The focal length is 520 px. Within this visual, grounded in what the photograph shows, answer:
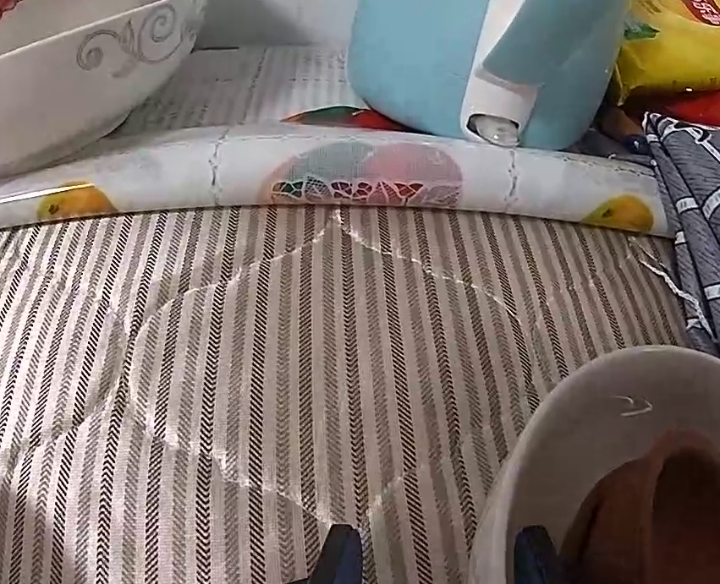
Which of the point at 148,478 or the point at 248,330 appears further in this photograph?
the point at 248,330

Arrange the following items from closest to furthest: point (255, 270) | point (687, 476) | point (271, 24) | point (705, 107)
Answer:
point (687, 476), point (255, 270), point (705, 107), point (271, 24)

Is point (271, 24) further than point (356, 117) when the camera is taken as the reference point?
Yes

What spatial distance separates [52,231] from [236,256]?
9.3 centimetres

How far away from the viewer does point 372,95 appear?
0.875 ft

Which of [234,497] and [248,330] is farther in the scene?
[248,330]

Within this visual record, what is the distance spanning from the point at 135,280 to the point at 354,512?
0.401 ft

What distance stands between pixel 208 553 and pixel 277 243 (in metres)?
0.12

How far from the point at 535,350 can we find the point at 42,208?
8.47 inches

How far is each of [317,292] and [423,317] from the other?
0.133ft

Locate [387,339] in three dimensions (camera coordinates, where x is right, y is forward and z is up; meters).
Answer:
(0.010, 0.185, -0.017)

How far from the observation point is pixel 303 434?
15.8cm

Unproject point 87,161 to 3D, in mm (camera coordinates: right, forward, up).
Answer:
(-120, 203, 63)

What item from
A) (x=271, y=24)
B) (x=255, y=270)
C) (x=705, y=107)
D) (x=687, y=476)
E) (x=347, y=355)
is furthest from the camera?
(x=271, y=24)

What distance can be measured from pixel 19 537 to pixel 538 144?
0.906 ft

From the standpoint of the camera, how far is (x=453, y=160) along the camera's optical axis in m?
0.21

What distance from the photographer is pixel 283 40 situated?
0.35 meters

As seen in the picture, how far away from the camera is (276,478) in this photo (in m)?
0.15

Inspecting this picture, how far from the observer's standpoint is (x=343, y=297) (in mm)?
195

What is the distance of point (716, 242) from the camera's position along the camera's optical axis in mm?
193

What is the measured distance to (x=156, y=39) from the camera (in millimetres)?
201

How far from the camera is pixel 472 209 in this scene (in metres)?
0.23

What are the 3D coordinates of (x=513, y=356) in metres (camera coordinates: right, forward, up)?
(0.057, 0.186, -0.023)
